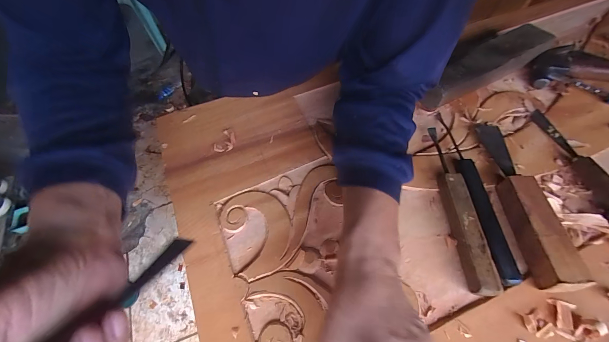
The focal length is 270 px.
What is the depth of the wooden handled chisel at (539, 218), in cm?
33.2
